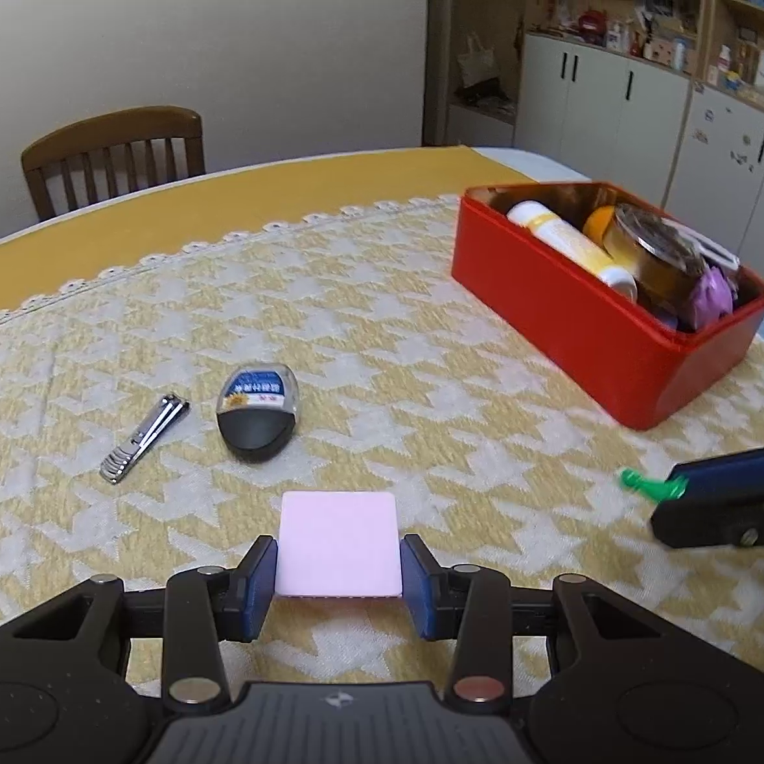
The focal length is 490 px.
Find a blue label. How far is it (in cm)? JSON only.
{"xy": [261, 384], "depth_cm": 22.9}
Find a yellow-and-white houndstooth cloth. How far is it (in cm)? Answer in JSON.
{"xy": [408, 415], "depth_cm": 23.9}
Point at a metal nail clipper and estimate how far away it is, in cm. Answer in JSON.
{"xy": [146, 439], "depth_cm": 22.2}
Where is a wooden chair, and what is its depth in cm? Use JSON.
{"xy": [113, 159], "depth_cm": 89.0}
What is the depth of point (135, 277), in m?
0.334
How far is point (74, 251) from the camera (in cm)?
37.6
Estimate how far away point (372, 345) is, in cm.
27.5
